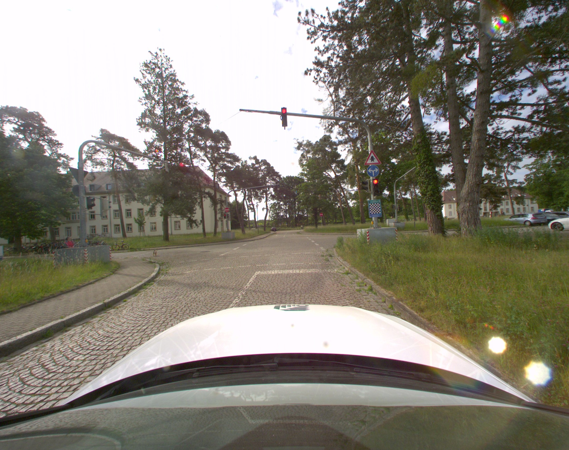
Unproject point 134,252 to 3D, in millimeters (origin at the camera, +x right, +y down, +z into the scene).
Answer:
(-13411, 2478, 18476)

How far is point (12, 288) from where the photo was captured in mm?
5190

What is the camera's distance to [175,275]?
8.09 metres

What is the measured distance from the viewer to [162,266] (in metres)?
10.9

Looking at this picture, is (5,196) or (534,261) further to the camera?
(5,196)

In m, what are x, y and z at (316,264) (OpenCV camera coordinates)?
(1.09, 1.54, 8.13)

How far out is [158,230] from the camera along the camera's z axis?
168 feet

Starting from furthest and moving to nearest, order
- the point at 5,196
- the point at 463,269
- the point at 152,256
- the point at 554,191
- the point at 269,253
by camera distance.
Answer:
the point at 554,191 → the point at 5,196 → the point at 152,256 → the point at 269,253 → the point at 463,269

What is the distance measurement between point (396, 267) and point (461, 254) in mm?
2656

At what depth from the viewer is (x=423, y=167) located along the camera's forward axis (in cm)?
1097

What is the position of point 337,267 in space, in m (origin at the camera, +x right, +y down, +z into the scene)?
(1.74, 1.53, 7.50)

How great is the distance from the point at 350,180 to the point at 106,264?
100.0ft

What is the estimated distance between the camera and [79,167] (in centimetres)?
1021

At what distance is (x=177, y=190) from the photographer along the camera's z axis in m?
25.0

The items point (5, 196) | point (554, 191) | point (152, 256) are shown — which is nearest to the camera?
point (152, 256)

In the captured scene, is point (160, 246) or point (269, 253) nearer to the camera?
point (269, 253)

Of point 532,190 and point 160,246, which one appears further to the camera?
point 532,190

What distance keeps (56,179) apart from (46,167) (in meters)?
1.40

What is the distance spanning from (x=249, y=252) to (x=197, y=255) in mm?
3613

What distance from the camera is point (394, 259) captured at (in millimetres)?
6162

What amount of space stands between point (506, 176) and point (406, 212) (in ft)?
101

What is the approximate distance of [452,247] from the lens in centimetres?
640

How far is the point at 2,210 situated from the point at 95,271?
922 inches
